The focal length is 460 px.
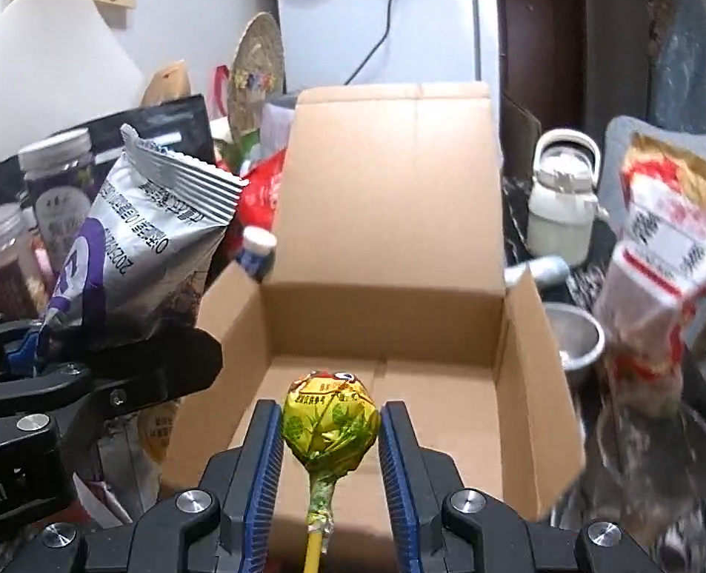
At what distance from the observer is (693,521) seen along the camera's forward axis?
10.00 inches

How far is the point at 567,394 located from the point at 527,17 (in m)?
3.860

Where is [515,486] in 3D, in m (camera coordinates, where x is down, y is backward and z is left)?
(0.136, -0.278, -0.113)

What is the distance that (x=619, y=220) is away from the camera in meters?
0.760

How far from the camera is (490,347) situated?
1.405 feet

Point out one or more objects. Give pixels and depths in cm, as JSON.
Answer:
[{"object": "open brown cardboard box", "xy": [518, 321], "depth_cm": 35.0}]

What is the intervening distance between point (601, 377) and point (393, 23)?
2.827 feet

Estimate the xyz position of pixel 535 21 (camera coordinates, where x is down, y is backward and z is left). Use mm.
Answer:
(-2161, -3068, -1513)

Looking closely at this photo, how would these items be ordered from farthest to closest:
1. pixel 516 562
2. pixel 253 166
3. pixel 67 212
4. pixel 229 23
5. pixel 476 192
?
pixel 229 23, pixel 253 166, pixel 476 192, pixel 67 212, pixel 516 562

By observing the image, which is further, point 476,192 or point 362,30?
point 362,30

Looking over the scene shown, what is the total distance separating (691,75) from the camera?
1.436 meters

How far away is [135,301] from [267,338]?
1.185 feet

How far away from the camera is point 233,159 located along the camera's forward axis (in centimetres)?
69.4

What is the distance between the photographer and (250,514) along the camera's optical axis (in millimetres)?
75

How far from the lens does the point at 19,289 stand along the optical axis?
25.3cm

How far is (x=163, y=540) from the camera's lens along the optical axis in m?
0.064

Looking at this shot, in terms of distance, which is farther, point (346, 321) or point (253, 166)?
point (253, 166)

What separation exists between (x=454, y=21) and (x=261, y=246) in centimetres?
78.3
